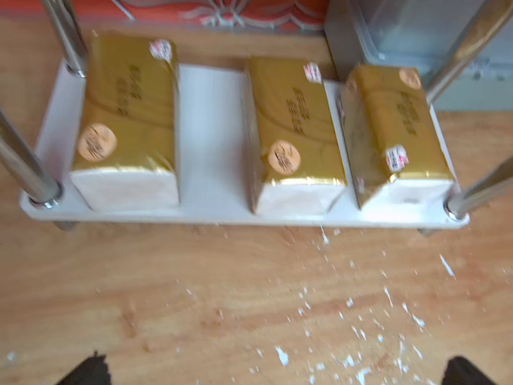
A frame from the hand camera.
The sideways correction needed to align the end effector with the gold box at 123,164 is 0.12 m to the left.
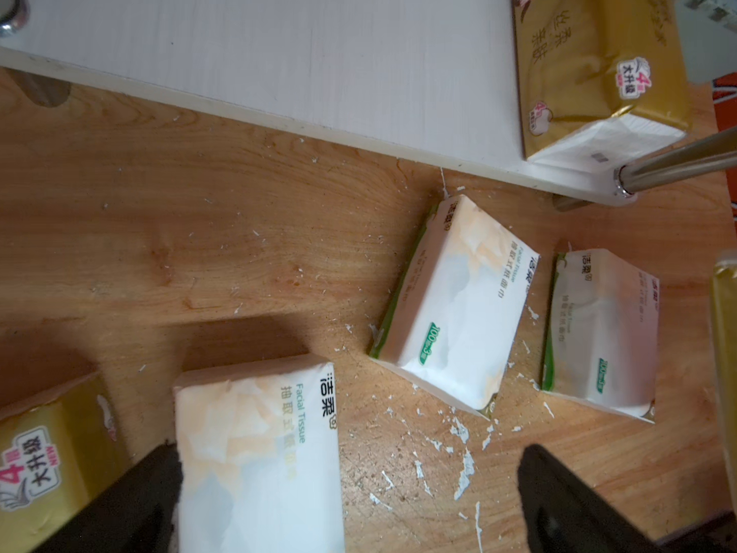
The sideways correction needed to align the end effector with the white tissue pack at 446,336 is 0.07 m to the right.
